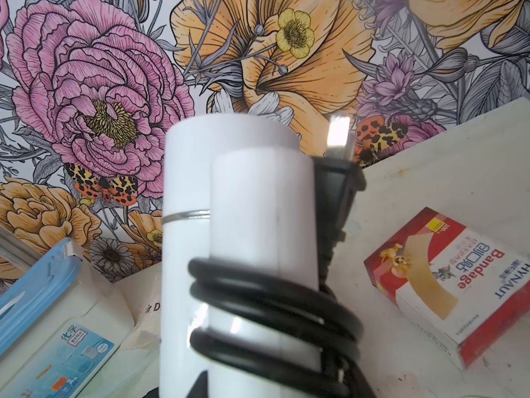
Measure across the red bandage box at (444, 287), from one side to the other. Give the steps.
Real span ≈ 11.0 cm
Opposite edges: (412, 321), (492, 239)
Apparent span = √((492 - 412)² + (321 - 239)²) = 115 px
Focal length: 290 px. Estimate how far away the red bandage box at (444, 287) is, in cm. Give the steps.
Distance = focal length · real span / apparent span = 290 · 11.0 / 115 = 27.7 cm
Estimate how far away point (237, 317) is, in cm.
7.0
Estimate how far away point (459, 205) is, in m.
0.40
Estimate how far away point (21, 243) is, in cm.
77.8
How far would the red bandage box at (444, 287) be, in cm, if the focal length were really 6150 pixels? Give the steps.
Distance = focal length · real span / apparent span = 6150 · 11.0 / 115 = 588.3 cm
